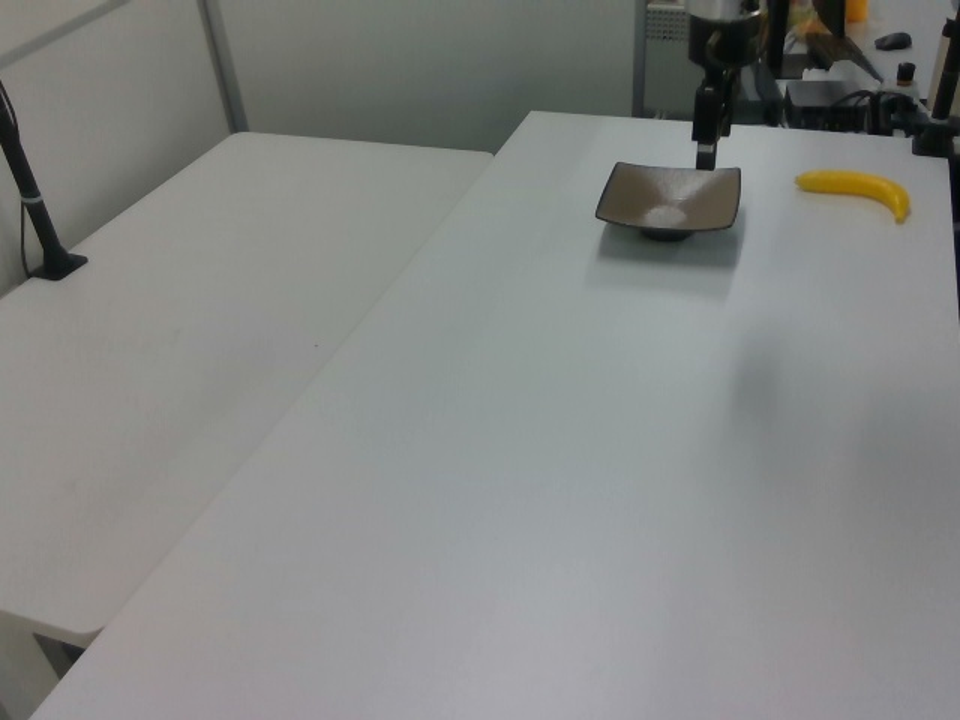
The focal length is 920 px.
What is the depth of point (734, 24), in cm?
99.4
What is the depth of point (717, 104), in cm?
99.2
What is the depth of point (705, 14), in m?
0.97
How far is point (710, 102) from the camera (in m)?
0.99
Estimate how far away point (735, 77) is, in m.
1.04
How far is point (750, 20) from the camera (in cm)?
99.3
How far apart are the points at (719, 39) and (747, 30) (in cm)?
3.1
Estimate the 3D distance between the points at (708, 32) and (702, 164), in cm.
14.6
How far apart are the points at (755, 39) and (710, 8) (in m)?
0.07
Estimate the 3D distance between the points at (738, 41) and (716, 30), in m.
0.03
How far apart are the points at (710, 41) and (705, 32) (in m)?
0.01
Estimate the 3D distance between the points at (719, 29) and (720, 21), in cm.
3.4
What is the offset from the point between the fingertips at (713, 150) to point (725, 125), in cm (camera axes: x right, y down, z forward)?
2.0, -3.6, 2.0
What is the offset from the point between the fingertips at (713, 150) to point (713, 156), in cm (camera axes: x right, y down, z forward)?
-1.2, 1.8, -4.9
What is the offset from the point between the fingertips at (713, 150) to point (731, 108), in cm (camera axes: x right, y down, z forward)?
2.3, -5.2, 0.5
